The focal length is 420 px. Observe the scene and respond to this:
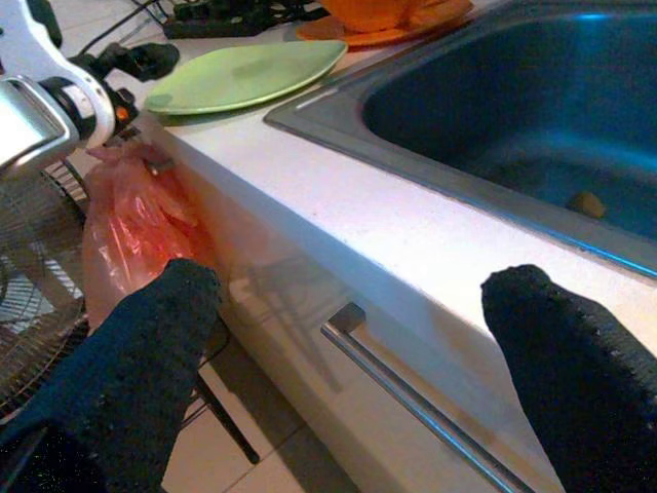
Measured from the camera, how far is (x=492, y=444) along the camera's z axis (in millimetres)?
215

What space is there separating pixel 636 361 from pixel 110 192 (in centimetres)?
56.5

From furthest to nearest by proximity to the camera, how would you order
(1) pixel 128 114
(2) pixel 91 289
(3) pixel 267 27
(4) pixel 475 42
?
1. (3) pixel 267 27
2. (2) pixel 91 289
3. (4) pixel 475 42
4. (1) pixel 128 114

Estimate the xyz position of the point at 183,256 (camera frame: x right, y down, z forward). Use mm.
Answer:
(-190, 20, 550)

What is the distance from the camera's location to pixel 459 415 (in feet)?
0.75

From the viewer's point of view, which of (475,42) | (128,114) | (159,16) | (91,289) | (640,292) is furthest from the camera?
(159,16)

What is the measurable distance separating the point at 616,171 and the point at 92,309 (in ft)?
2.20

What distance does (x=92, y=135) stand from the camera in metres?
0.34

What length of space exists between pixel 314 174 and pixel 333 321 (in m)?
0.10

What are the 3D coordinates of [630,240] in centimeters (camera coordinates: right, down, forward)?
(13.9, 0.0, 18.3)

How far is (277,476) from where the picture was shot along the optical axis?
2.720 ft

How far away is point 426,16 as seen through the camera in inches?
19.88

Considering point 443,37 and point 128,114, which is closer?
point 128,114

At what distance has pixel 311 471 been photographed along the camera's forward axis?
0.82 metres

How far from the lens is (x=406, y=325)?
0.21 m

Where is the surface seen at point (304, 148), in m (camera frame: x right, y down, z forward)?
(-0.016, -0.074, 0.326)

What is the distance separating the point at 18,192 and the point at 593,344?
666 mm

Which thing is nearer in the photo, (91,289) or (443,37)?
(443,37)

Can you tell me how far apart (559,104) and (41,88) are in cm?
52.7

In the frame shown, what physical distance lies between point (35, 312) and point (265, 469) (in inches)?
21.10

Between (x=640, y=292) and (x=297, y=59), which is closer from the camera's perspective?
(x=640, y=292)

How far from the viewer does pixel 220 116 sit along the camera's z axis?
41.7cm

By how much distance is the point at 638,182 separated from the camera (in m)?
0.45
